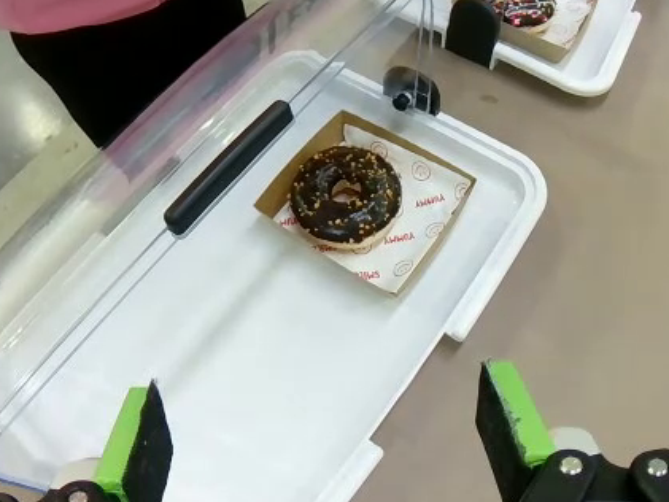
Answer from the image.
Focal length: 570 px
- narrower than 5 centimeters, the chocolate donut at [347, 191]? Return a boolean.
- False
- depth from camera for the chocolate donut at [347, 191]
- 48.2 centimeters
